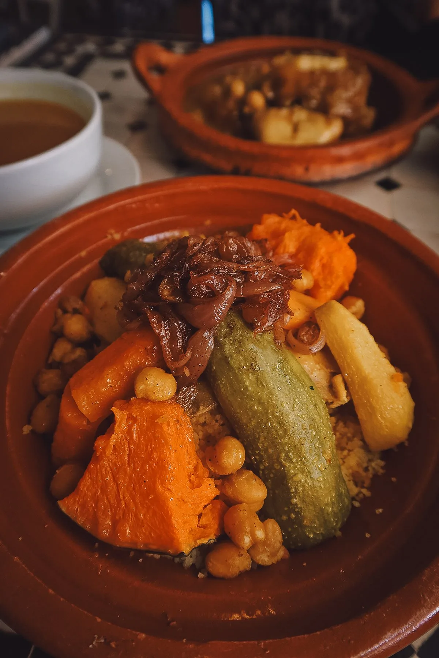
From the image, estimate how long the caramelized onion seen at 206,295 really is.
approx. 3.1 inches
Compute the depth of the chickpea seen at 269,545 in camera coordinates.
approx. 8.9 inches
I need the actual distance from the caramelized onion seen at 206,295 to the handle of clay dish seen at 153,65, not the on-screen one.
approx. 12.3 inches
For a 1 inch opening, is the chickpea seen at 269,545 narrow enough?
yes
